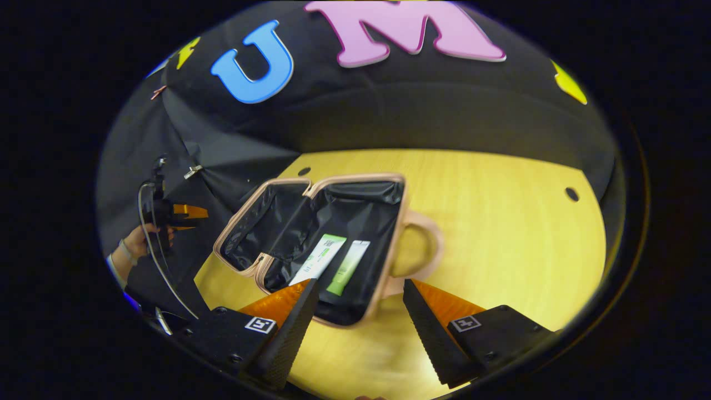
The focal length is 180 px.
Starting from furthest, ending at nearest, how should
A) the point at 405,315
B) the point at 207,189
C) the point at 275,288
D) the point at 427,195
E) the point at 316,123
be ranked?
1. the point at 207,189
2. the point at 316,123
3. the point at 427,195
4. the point at 275,288
5. the point at 405,315

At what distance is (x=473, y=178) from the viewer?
1.150ft

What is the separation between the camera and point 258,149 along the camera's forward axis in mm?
618

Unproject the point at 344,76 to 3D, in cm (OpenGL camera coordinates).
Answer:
(-2.7, 32.6, -29.7)

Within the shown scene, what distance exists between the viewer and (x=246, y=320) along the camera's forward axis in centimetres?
6.0

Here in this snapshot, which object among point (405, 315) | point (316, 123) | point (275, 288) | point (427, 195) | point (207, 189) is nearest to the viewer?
point (405, 315)

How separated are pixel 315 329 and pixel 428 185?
416mm

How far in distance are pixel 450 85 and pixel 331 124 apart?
13.57 inches

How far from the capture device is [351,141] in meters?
0.530

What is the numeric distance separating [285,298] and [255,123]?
638 millimetres

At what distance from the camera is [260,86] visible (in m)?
0.330

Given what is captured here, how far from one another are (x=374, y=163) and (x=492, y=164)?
0.345 metres

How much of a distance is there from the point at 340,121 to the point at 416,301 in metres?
0.491

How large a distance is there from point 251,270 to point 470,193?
0.486 meters

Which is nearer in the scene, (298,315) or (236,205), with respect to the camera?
(298,315)

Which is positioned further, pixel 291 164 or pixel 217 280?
pixel 291 164

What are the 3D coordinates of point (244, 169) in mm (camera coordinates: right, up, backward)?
(-489, 174, -645)

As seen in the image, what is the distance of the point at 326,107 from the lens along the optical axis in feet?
1.312

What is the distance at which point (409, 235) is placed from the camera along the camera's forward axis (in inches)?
12.48

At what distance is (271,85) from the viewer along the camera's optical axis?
0.330 meters

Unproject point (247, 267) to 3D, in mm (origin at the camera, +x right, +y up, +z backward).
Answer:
(-236, -153, -308)

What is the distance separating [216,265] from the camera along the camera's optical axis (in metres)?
0.425
